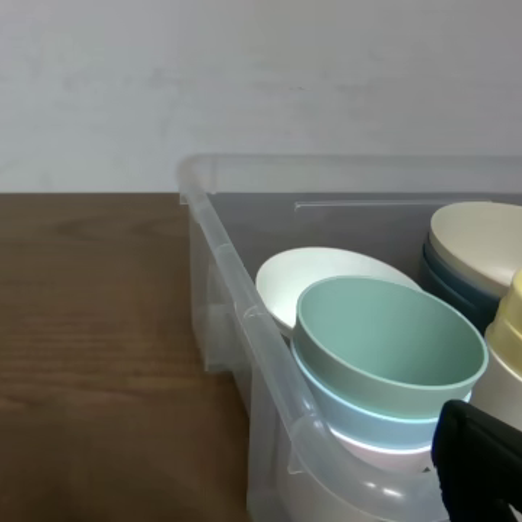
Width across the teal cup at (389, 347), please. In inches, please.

2.8 inches.

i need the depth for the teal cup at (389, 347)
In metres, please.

0.229 metres.

